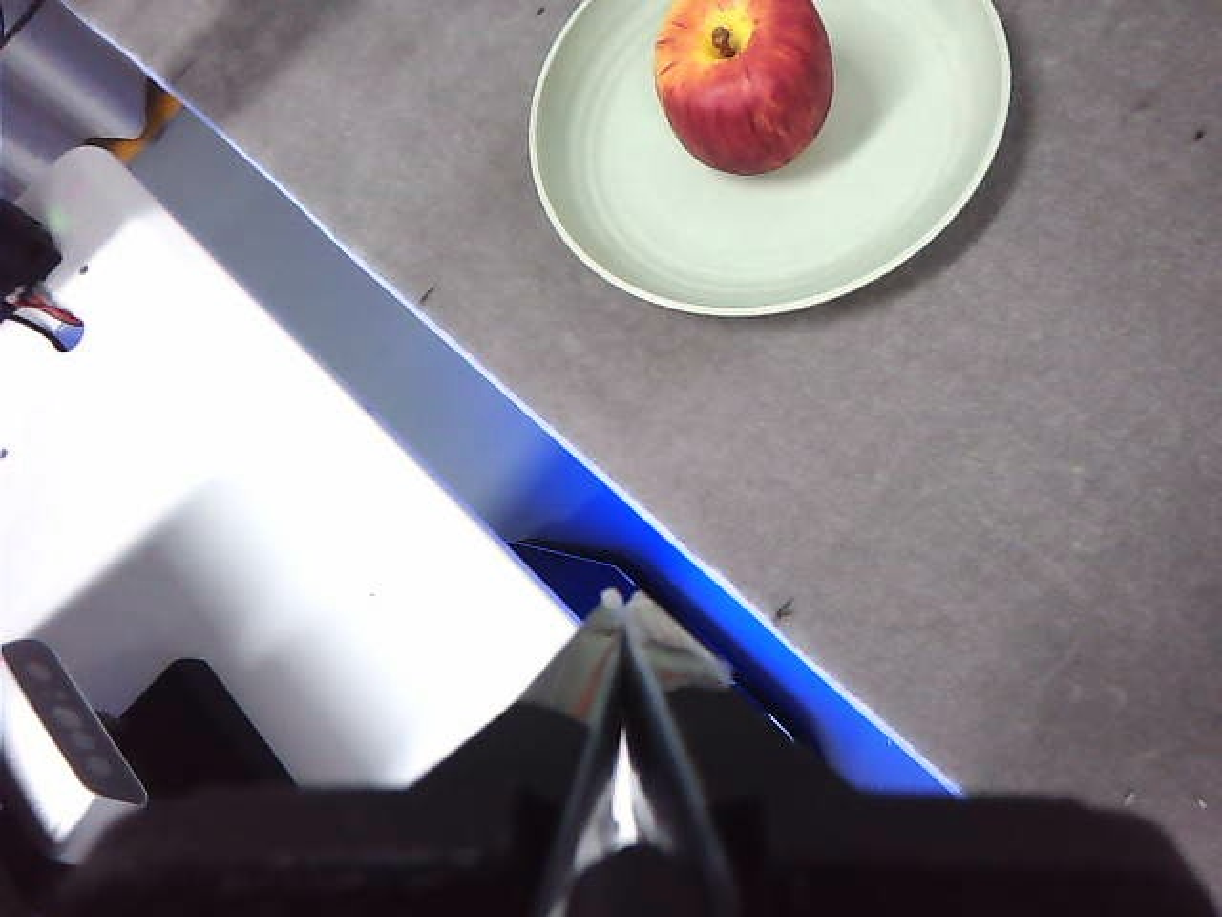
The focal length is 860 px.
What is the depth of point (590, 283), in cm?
39.2
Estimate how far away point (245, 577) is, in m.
0.391
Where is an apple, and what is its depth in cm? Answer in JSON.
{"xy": [739, 65], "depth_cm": 32.2}
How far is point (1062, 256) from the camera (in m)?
0.342
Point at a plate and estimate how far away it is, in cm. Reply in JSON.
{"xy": [690, 237], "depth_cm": 38.1}
